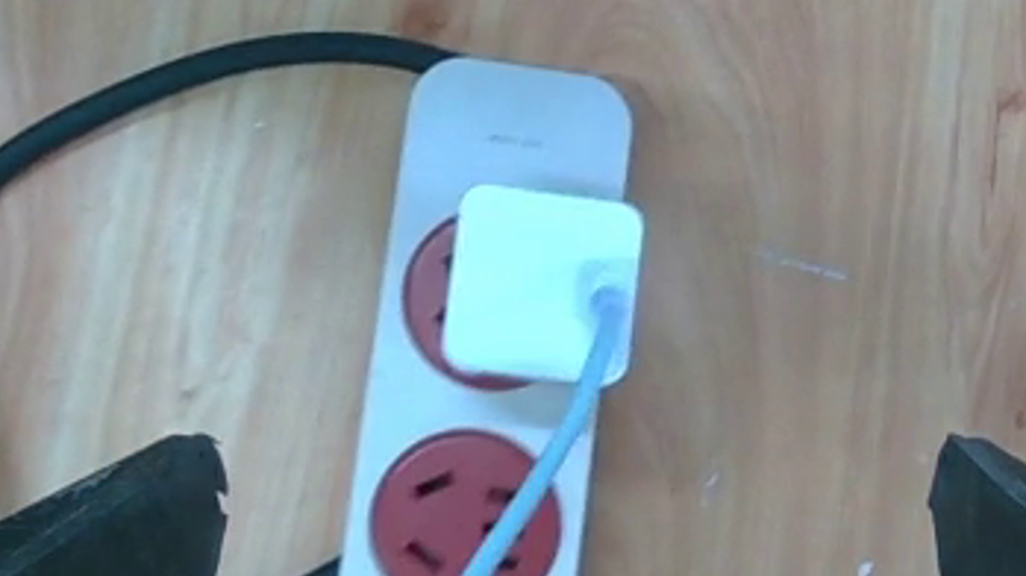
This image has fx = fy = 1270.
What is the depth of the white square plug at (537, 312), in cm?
22.0
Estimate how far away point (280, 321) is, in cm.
28.4
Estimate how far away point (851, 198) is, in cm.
29.8
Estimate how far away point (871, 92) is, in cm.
30.2
